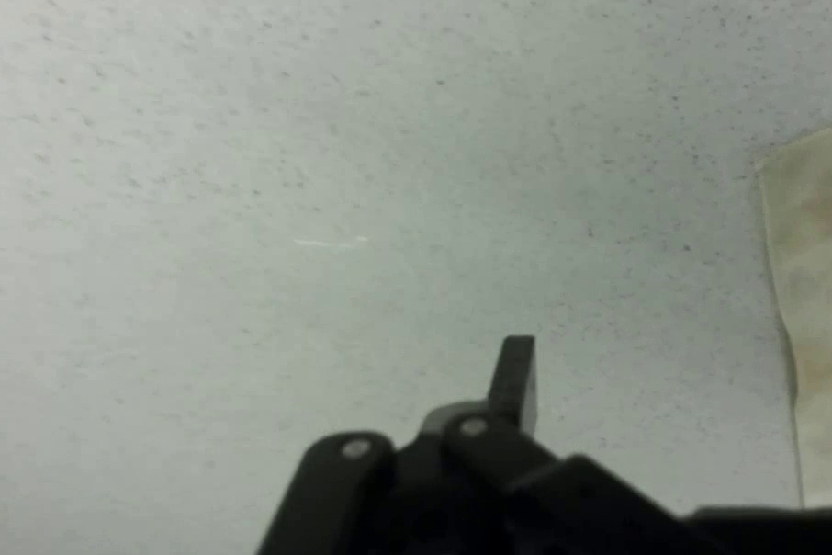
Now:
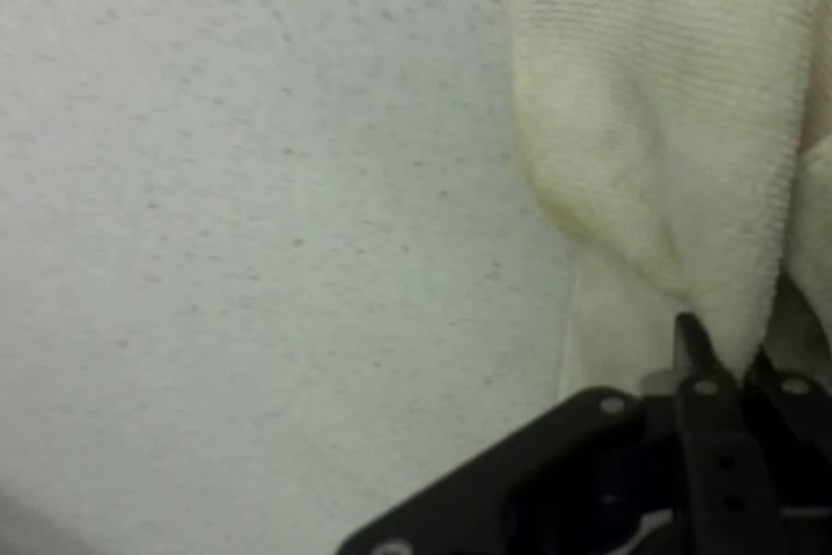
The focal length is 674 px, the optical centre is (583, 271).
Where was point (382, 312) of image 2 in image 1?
hidden
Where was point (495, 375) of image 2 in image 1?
hidden
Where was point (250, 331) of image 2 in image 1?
hidden
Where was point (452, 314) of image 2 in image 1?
hidden
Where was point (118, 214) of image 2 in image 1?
hidden
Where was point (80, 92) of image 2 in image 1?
hidden
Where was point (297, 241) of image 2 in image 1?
hidden
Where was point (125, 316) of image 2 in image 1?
hidden
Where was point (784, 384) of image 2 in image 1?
on the gripper
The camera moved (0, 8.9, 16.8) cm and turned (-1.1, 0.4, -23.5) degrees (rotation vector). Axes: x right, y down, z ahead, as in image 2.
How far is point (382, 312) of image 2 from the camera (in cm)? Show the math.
Match in image 1: hidden, so can't triangulate
Estimated depth ≈ 25.3 cm
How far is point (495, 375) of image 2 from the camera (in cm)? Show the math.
Match in image 1: hidden, so can't triangulate
Estimated depth ≈ 25.9 cm
